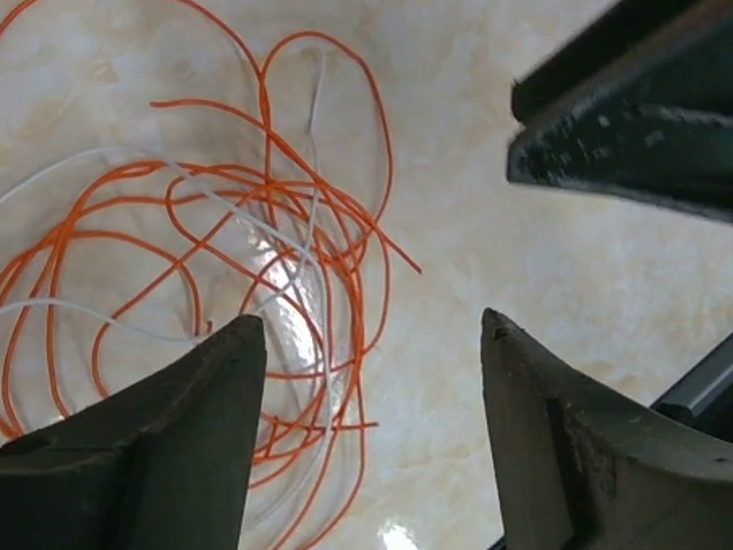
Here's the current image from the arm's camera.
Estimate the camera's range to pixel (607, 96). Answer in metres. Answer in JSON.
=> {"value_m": 0.148}
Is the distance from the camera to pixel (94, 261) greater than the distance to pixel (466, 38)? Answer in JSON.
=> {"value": false}
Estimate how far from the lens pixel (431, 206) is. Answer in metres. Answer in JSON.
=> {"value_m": 0.297}
